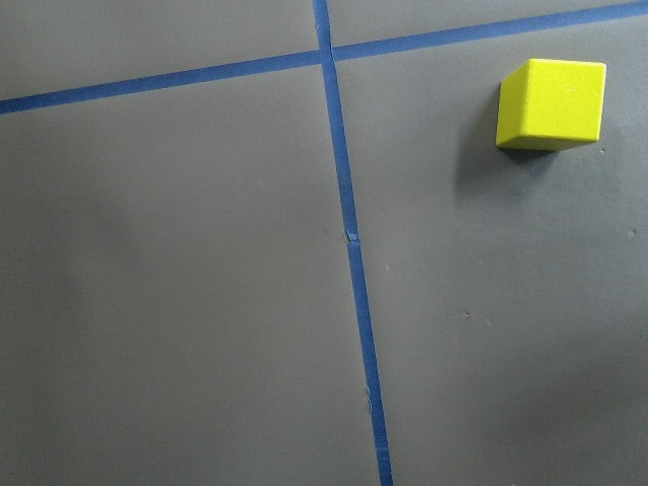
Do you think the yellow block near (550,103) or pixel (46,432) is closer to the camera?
The yellow block near (550,103).
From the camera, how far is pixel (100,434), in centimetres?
Roughly 36.4 centimetres.
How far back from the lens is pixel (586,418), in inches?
Roughly 14.0 inches.
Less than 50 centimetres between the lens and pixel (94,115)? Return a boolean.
True
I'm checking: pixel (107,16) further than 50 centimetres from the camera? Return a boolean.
False
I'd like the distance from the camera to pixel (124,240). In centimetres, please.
Roughly 35.1 centimetres.
